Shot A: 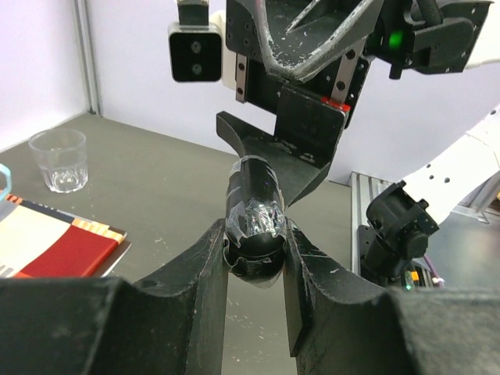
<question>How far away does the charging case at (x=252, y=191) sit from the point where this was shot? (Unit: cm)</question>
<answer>12.2 centimeters</answer>
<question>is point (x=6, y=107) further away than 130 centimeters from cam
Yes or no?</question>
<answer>No</answer>
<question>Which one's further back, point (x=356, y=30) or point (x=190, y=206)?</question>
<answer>Point (x=190, y=206)</answer>
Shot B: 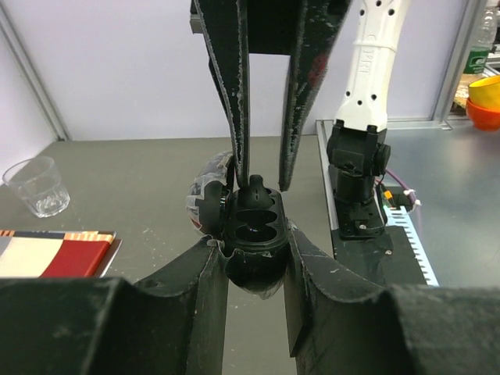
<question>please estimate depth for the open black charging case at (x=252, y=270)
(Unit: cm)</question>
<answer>10.4 centimeters</answer>
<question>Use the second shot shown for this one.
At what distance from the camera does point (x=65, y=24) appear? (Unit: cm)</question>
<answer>69.8 centimeters</answer>
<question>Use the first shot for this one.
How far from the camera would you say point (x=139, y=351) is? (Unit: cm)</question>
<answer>4.1 centimeters</answer>
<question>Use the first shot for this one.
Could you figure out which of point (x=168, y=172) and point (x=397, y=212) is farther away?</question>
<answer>Point (x=168, y=172)</answer>
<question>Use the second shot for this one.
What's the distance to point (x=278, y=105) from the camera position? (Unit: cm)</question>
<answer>76.8 centimeters</answer>
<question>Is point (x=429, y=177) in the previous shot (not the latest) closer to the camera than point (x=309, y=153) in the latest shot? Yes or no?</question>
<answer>Yes</answer>
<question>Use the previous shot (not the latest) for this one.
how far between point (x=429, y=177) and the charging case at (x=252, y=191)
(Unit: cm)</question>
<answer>37.4 centimeters</answer>
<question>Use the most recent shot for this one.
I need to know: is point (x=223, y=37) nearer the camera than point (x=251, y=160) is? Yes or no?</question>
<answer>Yes</answer>
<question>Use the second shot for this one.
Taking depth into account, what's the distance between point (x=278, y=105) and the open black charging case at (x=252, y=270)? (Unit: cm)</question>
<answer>70.7 centimeters</answer>
